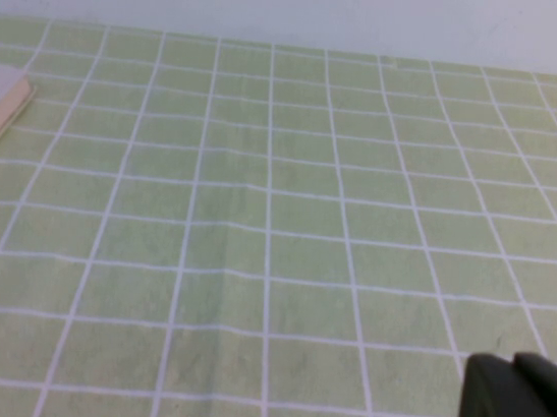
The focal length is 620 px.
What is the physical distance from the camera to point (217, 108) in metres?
0.46

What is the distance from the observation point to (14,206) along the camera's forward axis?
348 mm

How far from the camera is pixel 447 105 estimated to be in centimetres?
51.5

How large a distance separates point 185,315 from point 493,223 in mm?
211

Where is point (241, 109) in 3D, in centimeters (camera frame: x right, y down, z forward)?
(-2.8, -7.5, 46.7)

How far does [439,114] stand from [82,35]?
0.30 meters

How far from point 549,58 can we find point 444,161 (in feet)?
0.71

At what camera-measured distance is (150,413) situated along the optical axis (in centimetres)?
25.9

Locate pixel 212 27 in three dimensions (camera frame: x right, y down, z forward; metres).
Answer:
(-0.059, -0.159, 0.553)

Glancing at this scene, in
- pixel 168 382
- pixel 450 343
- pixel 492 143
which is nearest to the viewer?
pixel 168 382

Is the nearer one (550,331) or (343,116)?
(550,331)

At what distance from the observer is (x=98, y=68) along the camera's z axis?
0.48 meters

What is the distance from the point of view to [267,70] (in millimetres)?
521

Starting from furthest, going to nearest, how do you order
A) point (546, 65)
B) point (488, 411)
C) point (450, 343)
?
point (546, 65)
point (450, 343)
point (488, 411)

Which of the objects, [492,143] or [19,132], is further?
[492,143]

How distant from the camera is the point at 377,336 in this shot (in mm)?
311

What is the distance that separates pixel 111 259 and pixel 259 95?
21.3 centimetres

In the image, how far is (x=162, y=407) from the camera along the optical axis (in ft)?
0.86

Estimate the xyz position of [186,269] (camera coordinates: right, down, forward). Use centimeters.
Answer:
(-4.9, 3.3, 32.9)

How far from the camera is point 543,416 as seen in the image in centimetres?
9.2

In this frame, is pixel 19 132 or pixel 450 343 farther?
pixel 19 132

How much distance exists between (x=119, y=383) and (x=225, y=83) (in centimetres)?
28.8
